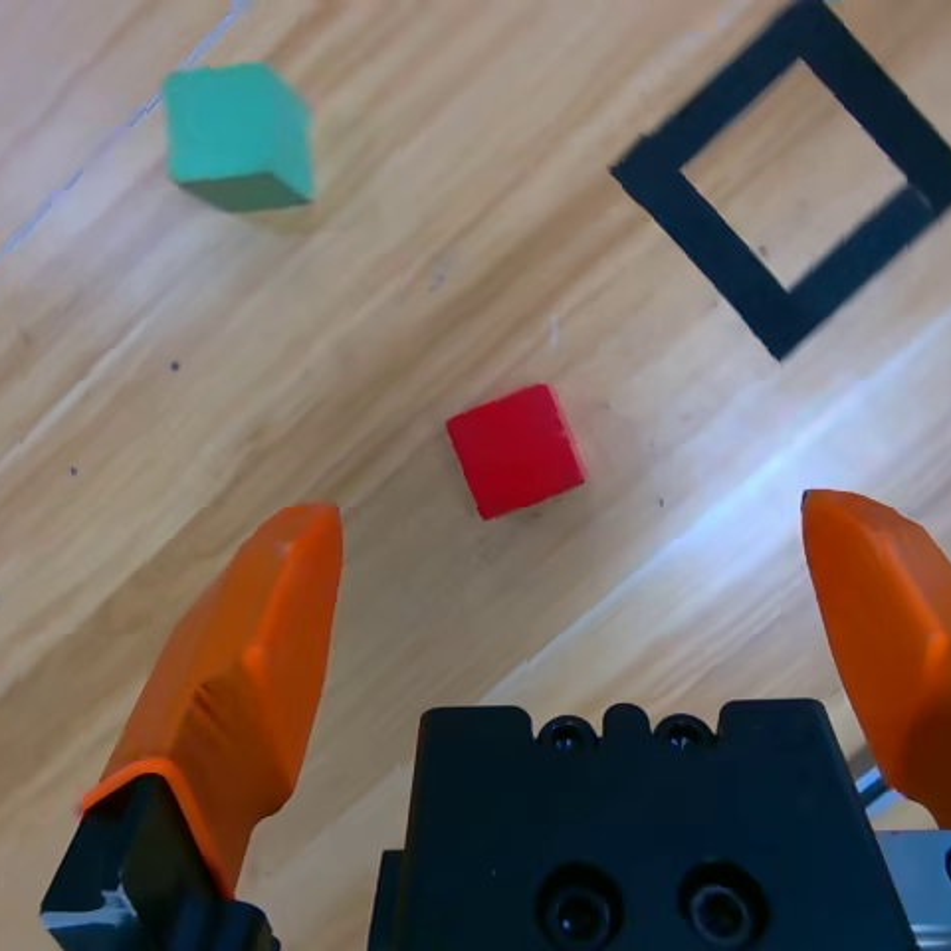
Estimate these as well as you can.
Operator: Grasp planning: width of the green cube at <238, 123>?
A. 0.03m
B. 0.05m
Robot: B
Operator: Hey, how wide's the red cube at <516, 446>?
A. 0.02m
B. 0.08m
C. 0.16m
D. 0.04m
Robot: D
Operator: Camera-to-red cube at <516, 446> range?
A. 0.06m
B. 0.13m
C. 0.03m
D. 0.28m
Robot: D
